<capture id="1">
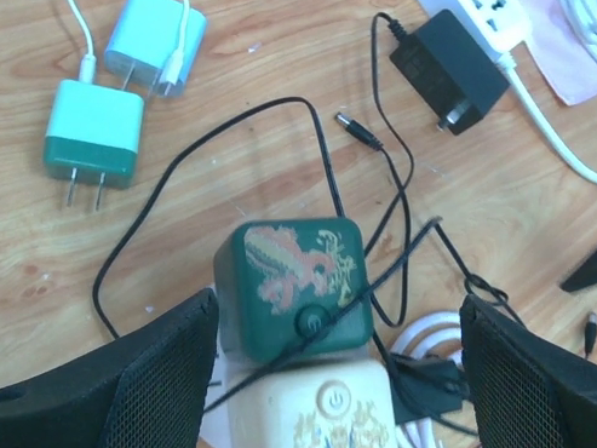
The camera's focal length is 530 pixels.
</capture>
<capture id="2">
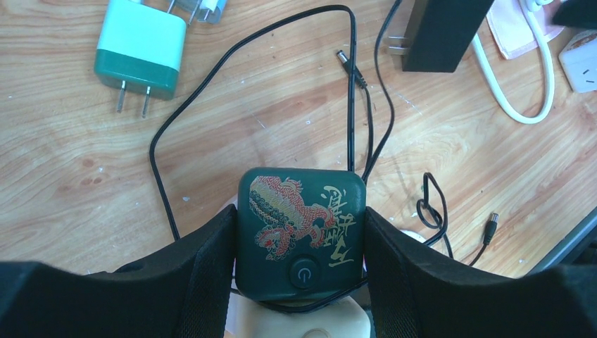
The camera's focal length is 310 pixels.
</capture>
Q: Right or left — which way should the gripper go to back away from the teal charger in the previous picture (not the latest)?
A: right
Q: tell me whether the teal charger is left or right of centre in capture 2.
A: left
